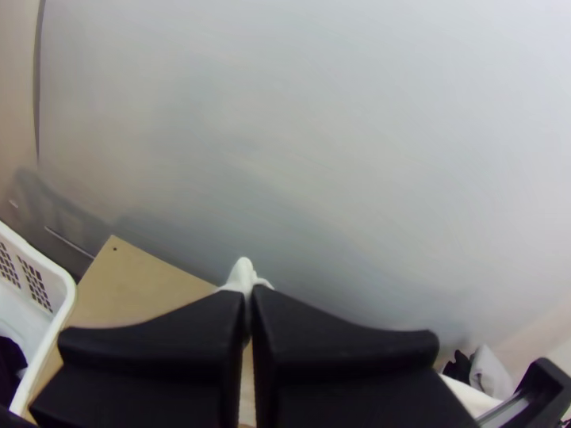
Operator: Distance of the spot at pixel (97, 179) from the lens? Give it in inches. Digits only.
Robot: 21.3
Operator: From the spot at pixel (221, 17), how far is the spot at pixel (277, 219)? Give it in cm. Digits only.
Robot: 39.1
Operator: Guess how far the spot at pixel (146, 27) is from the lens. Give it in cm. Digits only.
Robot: 33.1
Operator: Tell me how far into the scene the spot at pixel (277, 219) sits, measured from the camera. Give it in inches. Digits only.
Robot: 21.9
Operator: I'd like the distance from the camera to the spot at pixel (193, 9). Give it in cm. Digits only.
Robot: 31.5
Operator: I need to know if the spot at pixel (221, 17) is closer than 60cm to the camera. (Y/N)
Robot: Y
